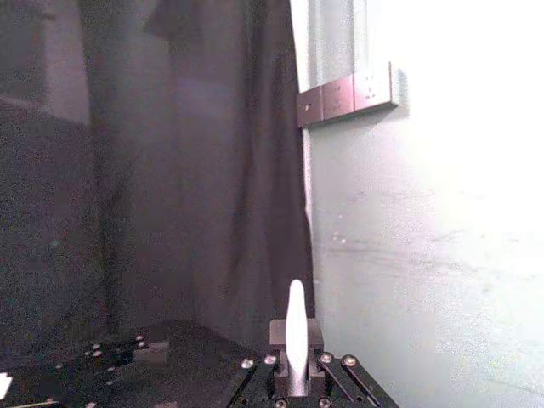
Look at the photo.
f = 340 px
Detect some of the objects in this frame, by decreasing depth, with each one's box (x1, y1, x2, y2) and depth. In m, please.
1. black curtain: [82, 0, 314, 349]; 0.778 m
2. electrical socket panel: [298, 62, 401, 128]; 0.685 m
3. black curtain: [0, 0, 107, 370]; 0.630 m

